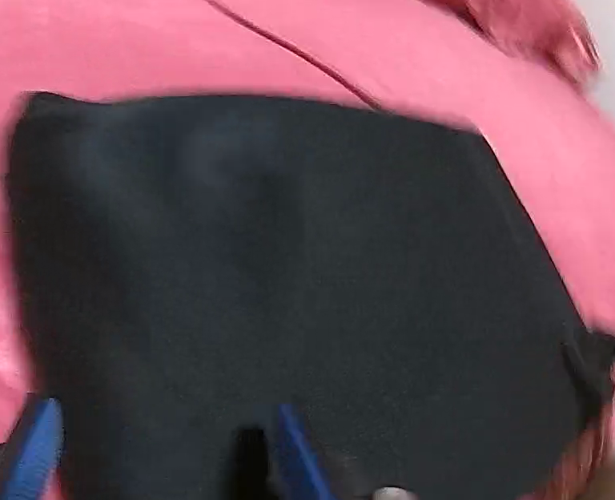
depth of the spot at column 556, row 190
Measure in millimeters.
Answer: 529 mm.
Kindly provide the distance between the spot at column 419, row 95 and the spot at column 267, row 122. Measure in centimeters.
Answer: 32.2 cm.
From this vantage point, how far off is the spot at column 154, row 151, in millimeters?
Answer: 182 mm.
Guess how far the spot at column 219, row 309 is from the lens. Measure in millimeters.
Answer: 156 mm.
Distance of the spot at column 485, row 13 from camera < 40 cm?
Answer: Nope.
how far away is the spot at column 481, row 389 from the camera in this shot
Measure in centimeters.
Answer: 18.9 cm.
